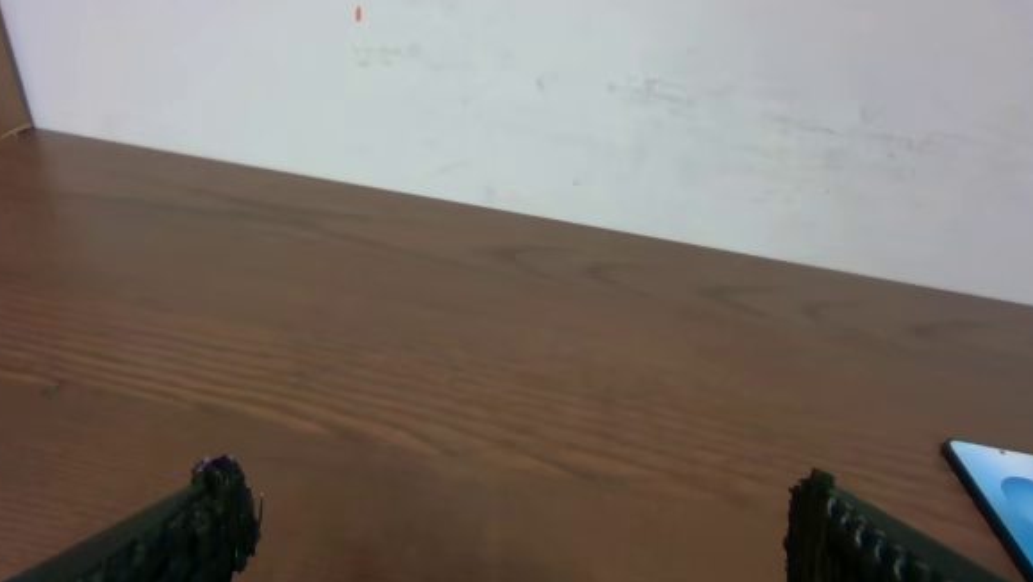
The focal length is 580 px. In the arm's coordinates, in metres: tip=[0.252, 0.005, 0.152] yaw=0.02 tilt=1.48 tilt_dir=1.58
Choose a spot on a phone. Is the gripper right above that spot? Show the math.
Phone: pixel (1028, 497)
Going straight down, the gripper lands: below the picture
Offset right in the picture ≈ 0.342 m
Offset up in the picture ≈ 0.180 m
Picture right, in the arm's axes = (cos(yaw), sin(yaw)) = (cos(0.02), sin(0.02)) = (1.000, 0.020)
Picture up, in the arm's axes = (-sin(yaw), cos(yaw)) = (-0.020, 1.000)
Move = offset right * picture right + offset up * picture up = 0.342 * (1.000, 0.020) + 0.180 * (-0.020, 1.000) = (0.338, 0.187) m
Target = tip + move = (0.252, 0.005) + (0.338, 0.187) = (0.590, 0.192) m
Length of the move = sqrt(0.338^2 + 0.187^2) = 0.386 m
Lined up (within 0.02 m)? 0.386 >= 0.02, so no
